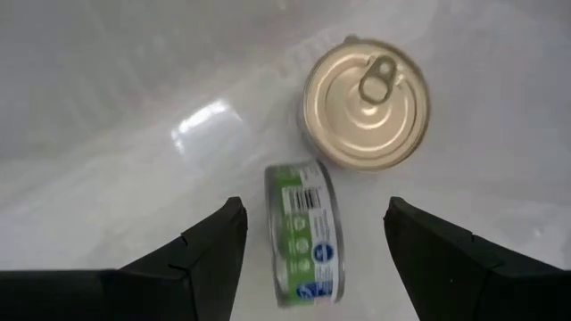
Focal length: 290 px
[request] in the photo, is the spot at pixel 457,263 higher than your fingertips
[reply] no
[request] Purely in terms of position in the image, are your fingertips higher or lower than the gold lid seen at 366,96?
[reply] lower
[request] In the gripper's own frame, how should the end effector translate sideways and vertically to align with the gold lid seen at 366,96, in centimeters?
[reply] right: 4.1 cm, up: 3.2 cm
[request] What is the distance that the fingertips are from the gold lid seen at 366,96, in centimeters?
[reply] 11.0 cm
